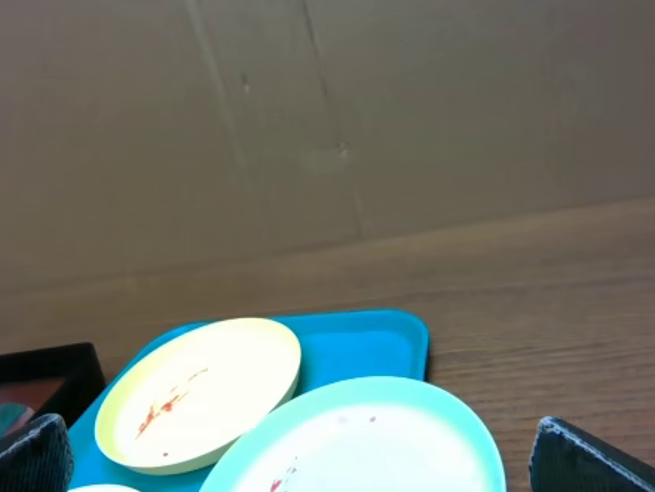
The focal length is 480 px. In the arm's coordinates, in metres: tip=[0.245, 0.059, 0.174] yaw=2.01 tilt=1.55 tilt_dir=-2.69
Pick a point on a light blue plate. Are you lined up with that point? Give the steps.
Light blue plate: pixel (370, 460)
Spot straight below the gripper: below the image
Error right in the image ≈ -0.006 m
Error up in the image ≈ 0.153 m
Image right, in the arm's axes = (cos(yaw), sin(yaw)) = (cos(2.01), sin(2.01)) = (-0.425, 0.905)
Image up, in the arm's axes = (-sin(yaw), cos(yaw)) = (-0.905, -0.425)
Move = error right · image right + error up · image up = -0.006 · (-0.425, 0.905) + 0.153 · (-0.905, -0.425) = (-0.136, -0.070) m
Target = tip + move = (0.245, 0.059) + (-0.136, -0.070) = (0.109, -0.011) m
Distance to move = √((-0.136)² + (-0.070)²) = 0.153 m
Lined up (within 0.02 m)? 0.153 ≥ 0.02, so no
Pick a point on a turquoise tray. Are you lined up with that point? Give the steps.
Turquoise tray: pixel (364, 342)
Spot straight below the gripper: below the image
Error right in the image ≈ 0.004 m
Error up in the image ≈ 0.286 m
Image right, in the arm's axes = (cos(yaw), sin(yaw)) = (cos(2.01), sin(2.01)) = (-0.425, 0.905)
Image up, in the arm's axes = (-sin(yaw), cos(yaw)) = (-0.905, -0.425)
Move = error right · image right + error up · image up = 0.004 · (-0.425, 0.905) + 0.286 · (-0.905, -0.425) = (-0.261, -0.118) m
Target = tip + move = (0.245, 0.059) + (-0.261, -0.118) = (-0.016, -0.059) m
Distance to move = √((-0.261)² + (-0.118)²) = 0.286 m
Lined up (within 0.02 m)? 0.286 ≥ 0.02, so no
